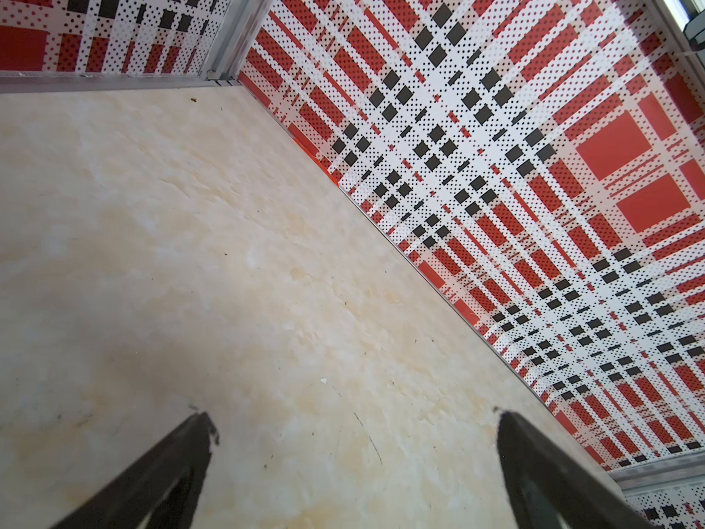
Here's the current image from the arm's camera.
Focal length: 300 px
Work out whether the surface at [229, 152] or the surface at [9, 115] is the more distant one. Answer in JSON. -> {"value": "surface at [229, 152]"}
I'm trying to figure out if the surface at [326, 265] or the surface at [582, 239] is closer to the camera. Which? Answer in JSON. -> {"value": "surface at [326, 265]"}
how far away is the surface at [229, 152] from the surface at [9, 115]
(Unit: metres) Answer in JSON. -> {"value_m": 0.182}
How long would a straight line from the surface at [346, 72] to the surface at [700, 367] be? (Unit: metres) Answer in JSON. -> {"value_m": 0.841}
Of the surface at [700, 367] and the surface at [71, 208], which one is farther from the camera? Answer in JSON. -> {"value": "surface at [700, 367]"}
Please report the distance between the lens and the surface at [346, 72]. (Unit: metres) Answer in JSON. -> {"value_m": 0.488}
